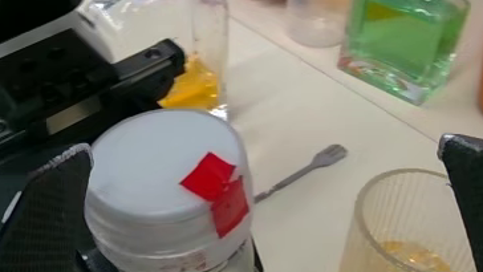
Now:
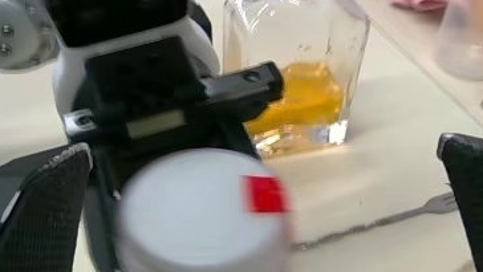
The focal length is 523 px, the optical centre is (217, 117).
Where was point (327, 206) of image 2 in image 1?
hidden
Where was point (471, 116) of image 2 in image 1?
[332, 77]
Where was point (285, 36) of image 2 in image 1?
[153, 31]
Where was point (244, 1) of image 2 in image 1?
[105, 5]
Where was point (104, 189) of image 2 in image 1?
hidden
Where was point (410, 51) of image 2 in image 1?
[265, 32]
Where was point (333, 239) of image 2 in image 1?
hidden
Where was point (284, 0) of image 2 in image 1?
out of view
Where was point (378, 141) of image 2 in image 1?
[258, 116]
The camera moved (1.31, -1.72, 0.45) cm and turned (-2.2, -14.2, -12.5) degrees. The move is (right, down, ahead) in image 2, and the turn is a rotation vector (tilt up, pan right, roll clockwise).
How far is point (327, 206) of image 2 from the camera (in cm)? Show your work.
Same point in image 1: hidden, so can't triangulate
Estimated depth ≈ 36.2 cm
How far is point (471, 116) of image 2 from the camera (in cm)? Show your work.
Same point in image 1: (332, 77)
Lens distortion: small
Corrected for the turn = (332, 77) rotated by (2.2, 14.2, 12.5) degrees = (488, 96)
Parallax in y = 96 - 116 = -20 px
Pixels from centre = 96 - 117 = -21 px
Depth = (focal length * move down - pixels from centre * move ahead) / parallax = (523 * (-1.72) - (-21) * 0.45) / (-20) = (-899.56 - (-9.45)) / (-20) = -890.11 / (-20) = 44.5 cm
